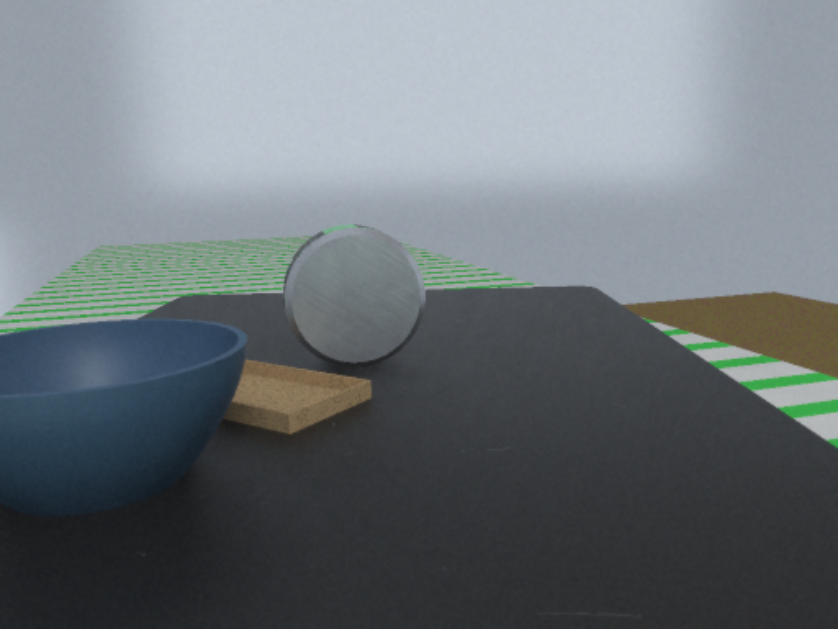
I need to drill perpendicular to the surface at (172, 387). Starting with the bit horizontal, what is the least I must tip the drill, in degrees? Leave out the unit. 8
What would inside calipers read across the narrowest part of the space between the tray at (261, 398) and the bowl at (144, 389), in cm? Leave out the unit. 2.7
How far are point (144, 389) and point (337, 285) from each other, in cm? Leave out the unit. 20.2
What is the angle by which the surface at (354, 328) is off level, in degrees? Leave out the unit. 90
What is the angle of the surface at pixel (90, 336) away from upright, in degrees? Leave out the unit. 11
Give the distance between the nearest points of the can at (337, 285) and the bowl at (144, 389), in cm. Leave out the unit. 9.5
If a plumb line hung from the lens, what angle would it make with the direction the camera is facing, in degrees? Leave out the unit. 79
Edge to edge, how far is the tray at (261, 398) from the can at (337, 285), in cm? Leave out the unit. 2.3
